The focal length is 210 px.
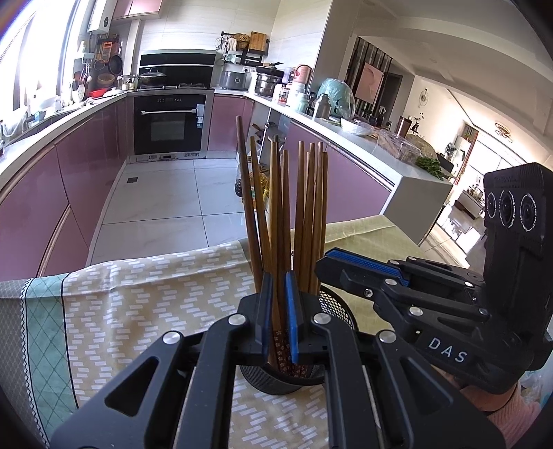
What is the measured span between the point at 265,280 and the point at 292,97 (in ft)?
5.59

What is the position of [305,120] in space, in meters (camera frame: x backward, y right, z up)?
(-1.037, 0.147, 0.550)

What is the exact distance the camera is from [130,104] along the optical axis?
57.07 inches

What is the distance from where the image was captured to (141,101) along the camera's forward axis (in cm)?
149.6

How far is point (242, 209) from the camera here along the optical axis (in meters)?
1.66

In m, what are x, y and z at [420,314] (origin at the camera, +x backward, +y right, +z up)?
(-0.073, 0.064, -0.041)

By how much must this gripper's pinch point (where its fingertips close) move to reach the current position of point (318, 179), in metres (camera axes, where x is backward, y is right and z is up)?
(-0.029, 0.031, 0.068)

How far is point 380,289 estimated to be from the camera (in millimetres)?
101

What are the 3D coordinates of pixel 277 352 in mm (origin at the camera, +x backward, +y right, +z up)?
(-147, 0, -103)

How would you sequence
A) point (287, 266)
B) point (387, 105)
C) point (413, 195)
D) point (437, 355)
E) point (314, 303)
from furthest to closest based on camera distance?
point (387, 105), point (413, 195), point (287, 266), point (314, 303), point (437, 355)

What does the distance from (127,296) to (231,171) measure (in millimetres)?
2046

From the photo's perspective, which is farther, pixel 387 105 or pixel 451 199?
pixel 451 199

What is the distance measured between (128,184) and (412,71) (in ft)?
17.09

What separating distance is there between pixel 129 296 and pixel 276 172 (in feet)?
0.71

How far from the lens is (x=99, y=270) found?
0.20m

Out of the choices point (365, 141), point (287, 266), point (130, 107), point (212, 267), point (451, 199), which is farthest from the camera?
point (451, 199)

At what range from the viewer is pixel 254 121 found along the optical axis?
182.7cm

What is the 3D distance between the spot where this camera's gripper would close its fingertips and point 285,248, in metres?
0.03

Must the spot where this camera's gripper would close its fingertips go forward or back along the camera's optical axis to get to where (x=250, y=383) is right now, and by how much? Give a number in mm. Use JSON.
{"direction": "forward", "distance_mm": 39}

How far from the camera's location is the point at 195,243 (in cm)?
127.2

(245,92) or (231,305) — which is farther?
(245,92)

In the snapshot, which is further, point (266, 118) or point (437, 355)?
point (266, 118)

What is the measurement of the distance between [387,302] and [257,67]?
2175mm

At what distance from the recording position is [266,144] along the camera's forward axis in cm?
164.9

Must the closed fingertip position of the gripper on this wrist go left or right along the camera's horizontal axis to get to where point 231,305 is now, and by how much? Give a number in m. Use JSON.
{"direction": "left", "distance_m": 0.056}

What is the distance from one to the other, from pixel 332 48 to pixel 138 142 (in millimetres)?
2057

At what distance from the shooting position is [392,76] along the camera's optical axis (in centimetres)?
303.1
